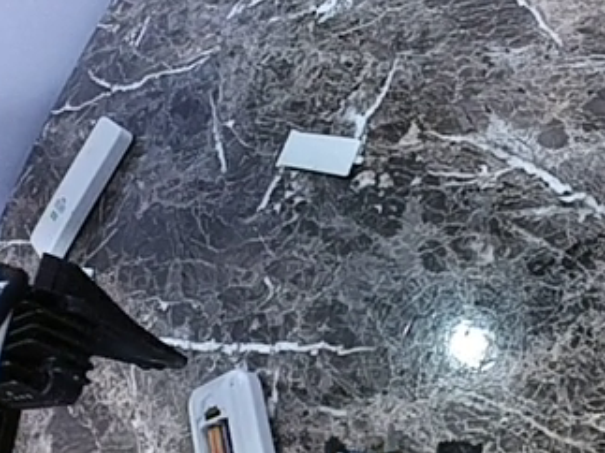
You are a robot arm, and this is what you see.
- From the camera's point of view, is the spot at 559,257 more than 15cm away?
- yep
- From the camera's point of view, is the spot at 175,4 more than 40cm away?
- yep
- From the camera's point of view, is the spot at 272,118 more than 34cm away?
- yep
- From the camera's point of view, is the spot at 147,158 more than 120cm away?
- nope
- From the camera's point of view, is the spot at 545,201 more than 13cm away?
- yep
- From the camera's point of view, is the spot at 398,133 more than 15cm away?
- yep
